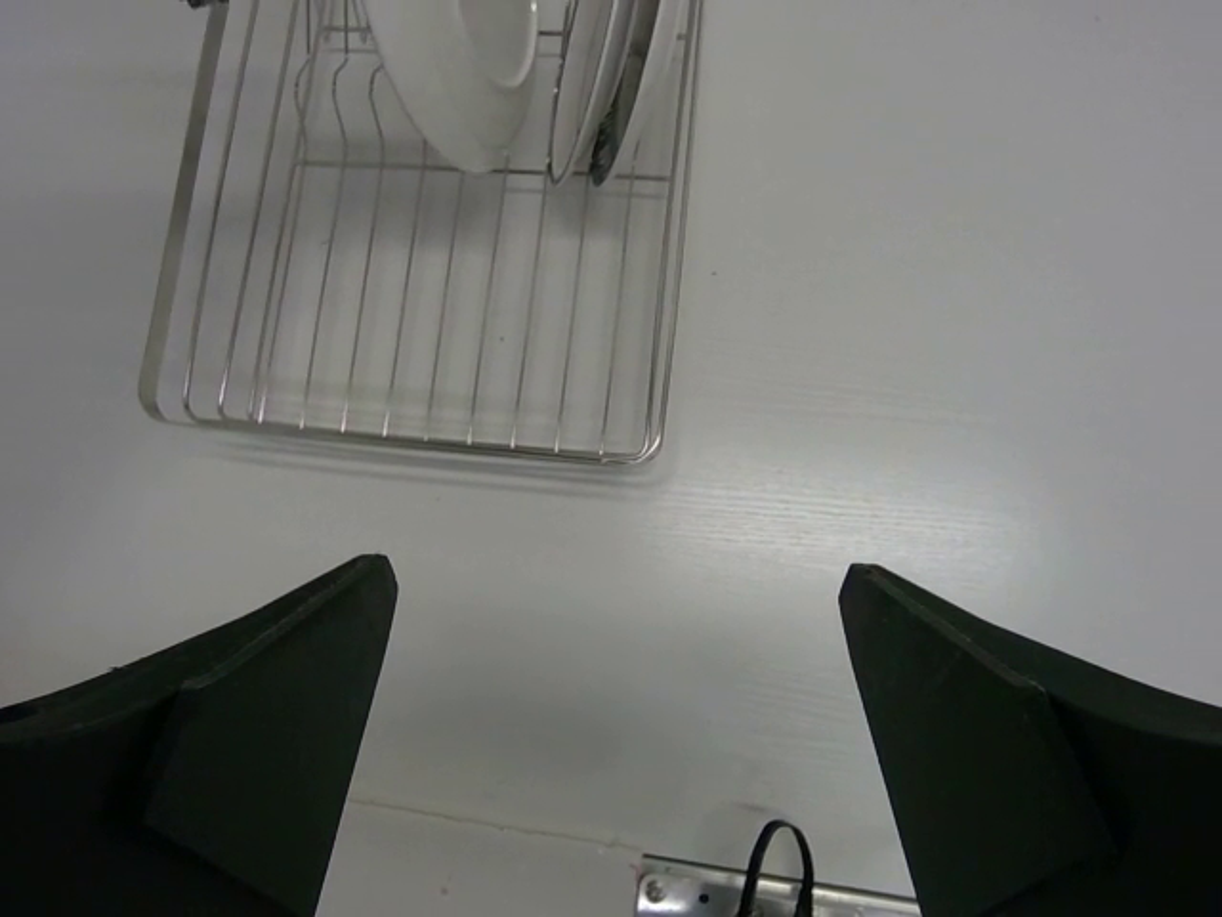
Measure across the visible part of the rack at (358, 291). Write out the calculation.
Real span ≈ 38.8 cm
Opposite edges: (177, 192), (683, 235)
Apparent span = √((683 − 177)² + (235 − 192)²) = 508 px
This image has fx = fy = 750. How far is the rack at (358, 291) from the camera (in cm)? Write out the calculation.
Distance from the camera = focal length × real span ÷ apparent span = 750 × 38.8 ÷ 508 = 57.3 cm
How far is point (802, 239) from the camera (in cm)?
51.5
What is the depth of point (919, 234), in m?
0.507
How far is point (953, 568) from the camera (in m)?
0.475
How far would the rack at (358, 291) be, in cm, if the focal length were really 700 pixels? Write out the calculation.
Distance from the camera = focal length × real span ÷ apparent span = 700 × 38.8 ÷ 508 = 53.5 cm
